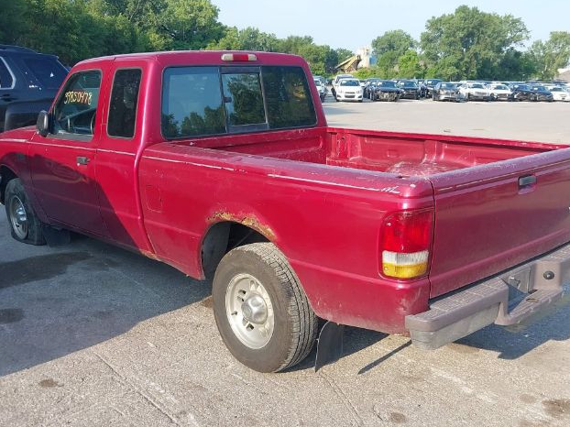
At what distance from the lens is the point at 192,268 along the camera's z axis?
4.28m

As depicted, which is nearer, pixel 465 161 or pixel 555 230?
pixel 555 230

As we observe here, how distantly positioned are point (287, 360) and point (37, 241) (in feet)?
12.6

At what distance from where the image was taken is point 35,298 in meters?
5.09

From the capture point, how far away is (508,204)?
3442mm

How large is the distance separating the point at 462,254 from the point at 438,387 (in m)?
0.95

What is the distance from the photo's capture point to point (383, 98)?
44.2 metres

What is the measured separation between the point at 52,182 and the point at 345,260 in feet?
11.4

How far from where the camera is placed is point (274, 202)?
11.3 ft

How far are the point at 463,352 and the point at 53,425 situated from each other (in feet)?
8.54

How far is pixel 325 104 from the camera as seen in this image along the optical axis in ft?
124

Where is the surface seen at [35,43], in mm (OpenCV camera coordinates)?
(-11467, -7807, 28842)

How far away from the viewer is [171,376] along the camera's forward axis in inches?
150

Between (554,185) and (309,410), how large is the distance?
2029mm

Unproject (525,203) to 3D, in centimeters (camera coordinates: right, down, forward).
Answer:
(140, -6, 358)

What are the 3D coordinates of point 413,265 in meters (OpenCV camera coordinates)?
(0.63, 0.25, 2.99)

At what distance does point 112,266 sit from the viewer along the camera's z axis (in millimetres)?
5876

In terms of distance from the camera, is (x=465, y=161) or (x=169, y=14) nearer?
(x=465, y=161)

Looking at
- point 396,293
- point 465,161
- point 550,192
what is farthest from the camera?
point 465,161

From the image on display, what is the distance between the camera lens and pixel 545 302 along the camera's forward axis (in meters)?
3.61

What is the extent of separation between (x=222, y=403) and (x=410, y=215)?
1541mm

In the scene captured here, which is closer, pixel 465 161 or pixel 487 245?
pixel 487 245

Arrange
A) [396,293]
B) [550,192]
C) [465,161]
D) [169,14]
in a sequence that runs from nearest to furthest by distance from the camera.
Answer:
1. [396,293]
2. [550,192]
3. [465,161]
4. [169,14]
